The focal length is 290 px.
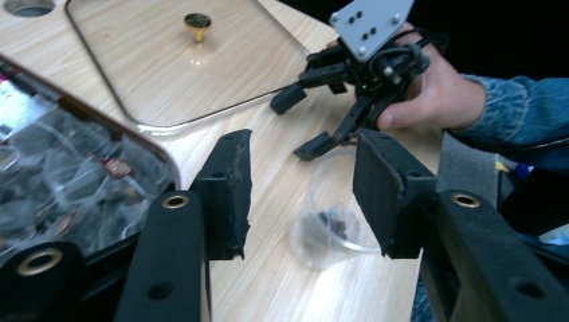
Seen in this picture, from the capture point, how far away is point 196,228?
6.5cm

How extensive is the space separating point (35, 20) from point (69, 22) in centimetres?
3.2

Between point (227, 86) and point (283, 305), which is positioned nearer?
point (283, 305)

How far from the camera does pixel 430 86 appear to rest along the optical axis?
258 mm

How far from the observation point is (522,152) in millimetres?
313

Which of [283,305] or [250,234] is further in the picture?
[250,234]

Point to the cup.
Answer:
(329, 227)

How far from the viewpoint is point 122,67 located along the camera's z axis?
321 millimetres

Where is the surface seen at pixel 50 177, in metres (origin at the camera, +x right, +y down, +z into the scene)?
(-0.155, 0.011, 0.191)

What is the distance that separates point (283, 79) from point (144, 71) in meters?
0.162

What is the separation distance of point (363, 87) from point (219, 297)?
0.218m

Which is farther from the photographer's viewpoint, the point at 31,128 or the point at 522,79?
the point at 522,79

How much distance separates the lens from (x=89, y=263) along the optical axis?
63 mm

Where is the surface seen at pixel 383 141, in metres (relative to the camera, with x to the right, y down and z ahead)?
(0.034, -0.007, 0.101)

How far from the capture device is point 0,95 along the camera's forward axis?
8.65 inches

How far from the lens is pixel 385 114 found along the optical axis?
10.03 inches

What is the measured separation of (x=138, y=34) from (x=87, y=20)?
0.060 metres

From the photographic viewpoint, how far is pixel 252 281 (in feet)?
0.759
